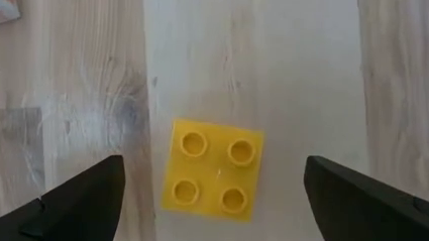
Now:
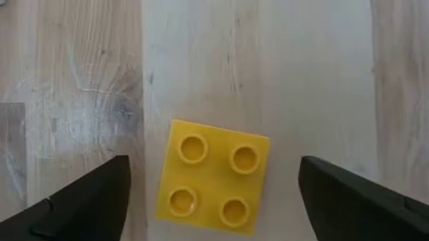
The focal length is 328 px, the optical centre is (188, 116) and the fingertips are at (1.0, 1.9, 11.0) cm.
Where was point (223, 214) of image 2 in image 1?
[223, 202]
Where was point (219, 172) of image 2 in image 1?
[218, 164]
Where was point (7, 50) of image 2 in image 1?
[24, 60]
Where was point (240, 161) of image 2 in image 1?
[237, 154]
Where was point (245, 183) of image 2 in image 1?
[242, 173]
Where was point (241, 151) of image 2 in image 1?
[238, 145]
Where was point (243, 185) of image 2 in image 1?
[241, 175]
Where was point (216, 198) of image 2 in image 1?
[216, 188]
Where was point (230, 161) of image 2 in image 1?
[228, 154]
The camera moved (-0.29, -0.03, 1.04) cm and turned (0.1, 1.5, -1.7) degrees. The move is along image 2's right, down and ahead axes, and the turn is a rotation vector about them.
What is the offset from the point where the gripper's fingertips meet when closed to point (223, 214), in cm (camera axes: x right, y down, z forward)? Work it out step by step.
In image 1: (223, 202)
Lens distortion: small, but the point shifts too little to triangulate reliably
Estimated depth ≈ 10.0 cm
Right of the camera = (x - centre x) · depth / focal length = (223 - 188) · 10.0 / 328 = 1.1 cm
Down from the camera = (y - centre y) · depth / focal length = (214 - 116) · 10.0 / 328 = 3.0 cm
From the fingertips = (right, down, depth) - fingertips = (1.1, 3.0, 10.0) - (1.0, 1.9, 11.0) = (0.1, 1.1, -1.0) cm
Is that point where the fingertips would close? yes
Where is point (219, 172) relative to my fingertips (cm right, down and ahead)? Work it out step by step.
In image 1: (218, 164)
Lens distortion: small
Without the rotation = (218, 164) rotated by (-0.1, -1.5, 1.7) degrees = (208, 165)
Shift in x = 208 - 219 = -11 px
Pixels from centre = 208 - 188 = 20 px
Depth = (focal length · move right - pixels from centre · move ahead) / shift = (328 · (-0.29) - 20 · 1.04) / (-11) = (-95.12 - 20.8) / (-11) = -115.92 / (-11) = 10.5 cm
Right of the camera = (x - centre x) · depth / focal length = (219 - 188) · 10.5 / 328 = 1.0 cm
Down from the camera = (y - centre y) · depth / focal length = (172 - 116) · 10.5 / 328 = 1.8 cm
From the fingertips = (right, down, depth) - fingertips = (1.0, 1.8, 10.5) - (1.0, 1.9, 11.0) = (0.0, -0.1, -0.5) cm
Is that point where the fingertips would close? yes
